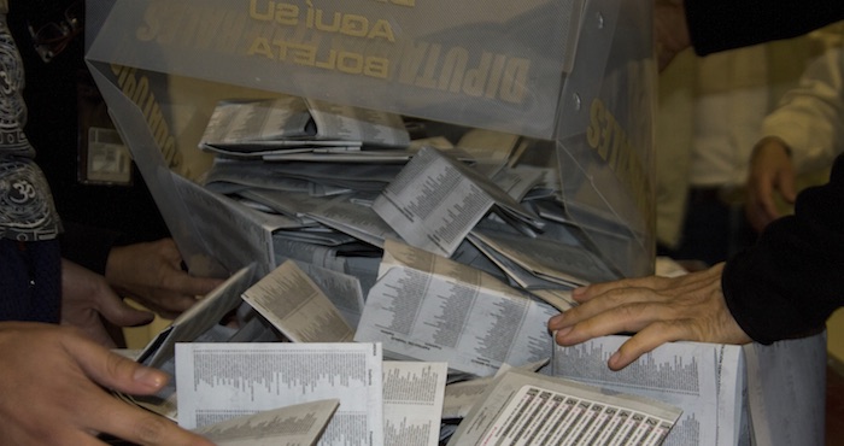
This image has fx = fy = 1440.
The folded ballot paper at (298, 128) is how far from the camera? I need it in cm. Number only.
142.9
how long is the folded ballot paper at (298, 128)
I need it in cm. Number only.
20.0
